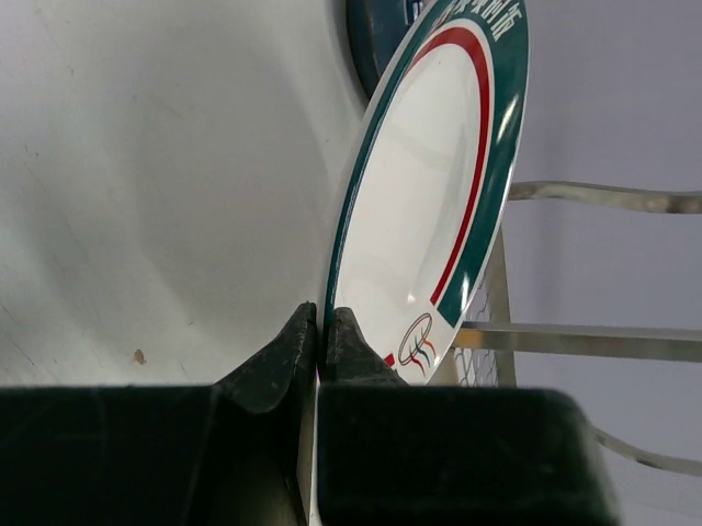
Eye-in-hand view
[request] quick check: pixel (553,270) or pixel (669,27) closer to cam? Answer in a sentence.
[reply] Looking at pixel (553,270) and pixel (669,27), what sits nearer the lens is pixel (669,27).
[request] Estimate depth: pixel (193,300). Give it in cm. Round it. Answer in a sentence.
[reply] The distance between the camera and pixel (193,300) comes out to 20 centimeters.
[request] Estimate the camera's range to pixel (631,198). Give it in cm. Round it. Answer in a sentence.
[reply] The distance from the camera to pixel (631,198) is 42 centimeters.
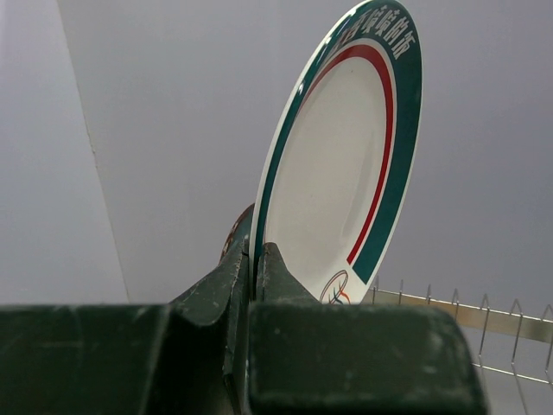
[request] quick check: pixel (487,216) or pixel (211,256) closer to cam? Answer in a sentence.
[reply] Looking at pixel (487,216) and pixel (211,256), what sits nearer the lens is pixel (487,216).
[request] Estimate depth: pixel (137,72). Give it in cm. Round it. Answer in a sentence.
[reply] The distance between the camera and pixel (137,72) comes out to 57 centimeters.
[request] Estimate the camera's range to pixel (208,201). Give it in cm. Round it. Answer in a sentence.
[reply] The distance from the camera to pixel (208,201) is 62 centimeters.
